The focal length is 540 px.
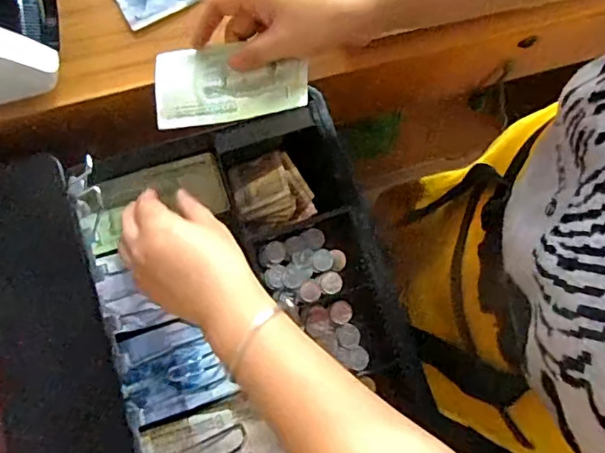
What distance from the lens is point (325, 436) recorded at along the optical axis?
327mm

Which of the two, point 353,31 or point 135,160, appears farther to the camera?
point 135,160

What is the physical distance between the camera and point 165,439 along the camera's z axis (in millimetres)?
472

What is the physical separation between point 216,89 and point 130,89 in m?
0.082

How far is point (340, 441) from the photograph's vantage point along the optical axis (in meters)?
0.322

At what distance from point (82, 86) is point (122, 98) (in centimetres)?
3.3

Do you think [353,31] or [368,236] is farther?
[368,236]

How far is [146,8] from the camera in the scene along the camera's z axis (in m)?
0.449

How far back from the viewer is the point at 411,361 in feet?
1.538

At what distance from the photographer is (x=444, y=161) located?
128.5cm

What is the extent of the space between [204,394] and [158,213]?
0.172m

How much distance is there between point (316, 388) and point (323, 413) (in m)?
0.016

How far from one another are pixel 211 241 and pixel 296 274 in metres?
0.104

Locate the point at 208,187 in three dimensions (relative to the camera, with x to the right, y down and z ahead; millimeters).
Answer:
(-87, -37, 492)

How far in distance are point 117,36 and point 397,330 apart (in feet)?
1.144

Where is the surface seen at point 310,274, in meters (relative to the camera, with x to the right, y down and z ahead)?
(0.006, 0.040, 0.473)

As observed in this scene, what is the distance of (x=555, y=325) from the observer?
0.921 feet

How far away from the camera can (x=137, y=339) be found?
47.2cm

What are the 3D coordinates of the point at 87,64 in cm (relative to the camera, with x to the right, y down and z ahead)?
(-18.2, -13.7, 44.1)

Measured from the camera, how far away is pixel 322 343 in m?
0.464
